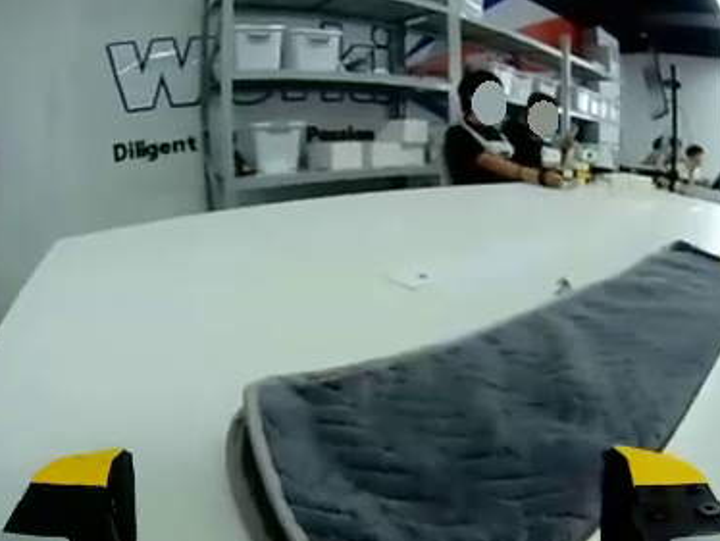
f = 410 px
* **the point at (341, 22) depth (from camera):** 2622 millimeters
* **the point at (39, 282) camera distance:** 471 millimeters
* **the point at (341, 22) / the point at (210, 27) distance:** 999 millimeters
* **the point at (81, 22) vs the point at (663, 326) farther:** the point at (81, 22)
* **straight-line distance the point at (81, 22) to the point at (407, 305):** 2608 millimeters
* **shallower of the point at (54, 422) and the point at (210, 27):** the point at (54, 422)
